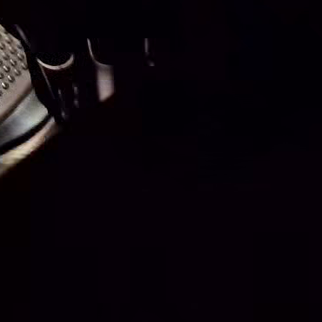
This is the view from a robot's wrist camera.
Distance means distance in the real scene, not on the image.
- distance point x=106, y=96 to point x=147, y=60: 2 cm
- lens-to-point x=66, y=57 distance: 10 cm
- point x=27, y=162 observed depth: 11 cm
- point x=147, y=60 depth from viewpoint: 8 cm
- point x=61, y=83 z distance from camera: 10 cm
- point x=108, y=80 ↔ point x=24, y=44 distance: 4 cm
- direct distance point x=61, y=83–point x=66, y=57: 1 cm
